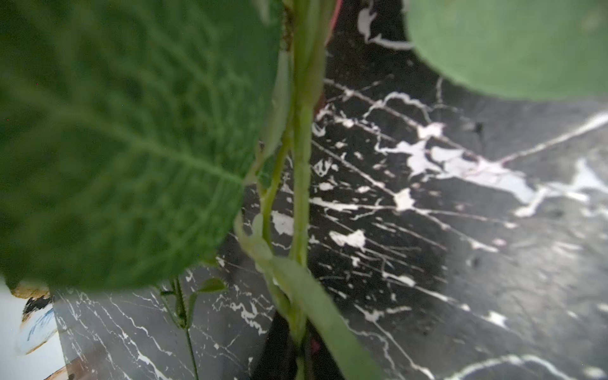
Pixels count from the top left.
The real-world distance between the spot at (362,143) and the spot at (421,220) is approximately 3.2 cm.
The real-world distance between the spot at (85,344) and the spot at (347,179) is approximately 43.4 cm.
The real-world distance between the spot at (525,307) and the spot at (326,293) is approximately 6.5 cm.
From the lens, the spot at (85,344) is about 29.5 cm away.
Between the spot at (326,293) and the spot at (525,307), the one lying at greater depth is the spot at (326,293).
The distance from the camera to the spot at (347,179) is 8.1 cm.
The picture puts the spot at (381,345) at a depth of 8.8 cm.
